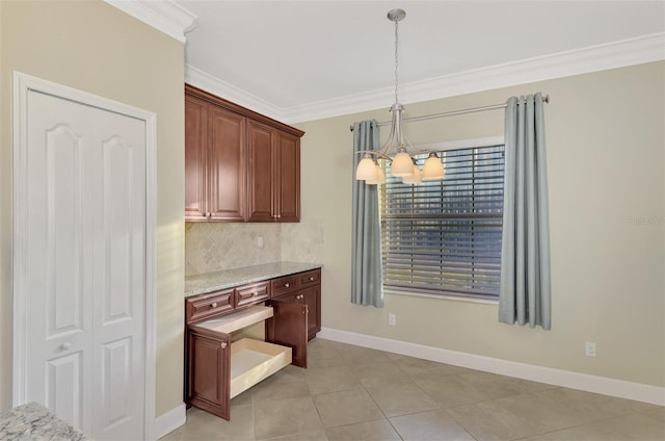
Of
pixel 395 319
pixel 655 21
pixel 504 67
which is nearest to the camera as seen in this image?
pixel 655 21

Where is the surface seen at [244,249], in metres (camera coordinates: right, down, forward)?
(-1.00, 0.33, 3.85)

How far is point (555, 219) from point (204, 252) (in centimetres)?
328

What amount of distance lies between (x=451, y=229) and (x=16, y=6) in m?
3.45

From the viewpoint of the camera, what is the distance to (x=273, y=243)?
4.31 m

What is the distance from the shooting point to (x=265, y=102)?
159 inches

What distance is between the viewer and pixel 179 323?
7.80ft

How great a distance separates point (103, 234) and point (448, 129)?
3.08m

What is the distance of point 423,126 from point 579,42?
1399 mm

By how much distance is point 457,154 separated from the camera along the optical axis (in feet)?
11.1

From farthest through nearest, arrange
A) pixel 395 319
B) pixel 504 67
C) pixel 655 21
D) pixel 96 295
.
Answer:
pixel 395 319 → pixel 504 67 → pixel 655 21 → pixel 96 295

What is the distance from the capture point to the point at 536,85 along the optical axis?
305 centimetres

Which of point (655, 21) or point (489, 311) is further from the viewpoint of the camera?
point (489, 311)

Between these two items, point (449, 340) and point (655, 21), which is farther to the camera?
point (449, 340)

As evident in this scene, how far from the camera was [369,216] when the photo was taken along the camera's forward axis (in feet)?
12.1

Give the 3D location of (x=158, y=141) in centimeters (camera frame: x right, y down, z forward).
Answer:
(-116, -52, 224)

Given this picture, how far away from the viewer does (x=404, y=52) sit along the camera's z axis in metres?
2.86

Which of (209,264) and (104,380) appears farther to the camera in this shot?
(209,264)

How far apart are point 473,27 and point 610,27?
1020 millimetres

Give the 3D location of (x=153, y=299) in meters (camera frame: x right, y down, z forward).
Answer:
(-1.17, 0.51, 2.20)

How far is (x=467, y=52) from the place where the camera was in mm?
2863

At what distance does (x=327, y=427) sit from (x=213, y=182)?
2.14m

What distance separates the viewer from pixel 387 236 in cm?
379
